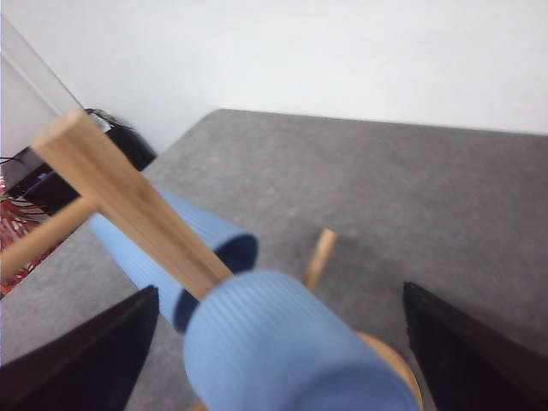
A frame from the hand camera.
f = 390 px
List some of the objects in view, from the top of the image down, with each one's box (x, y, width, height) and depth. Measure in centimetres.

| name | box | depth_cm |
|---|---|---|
| blue plastic cup | [90, 188, 169, 144] | 26.7 |
| blue plastic cup | [183, 271, 235, 140] | 14.7 |

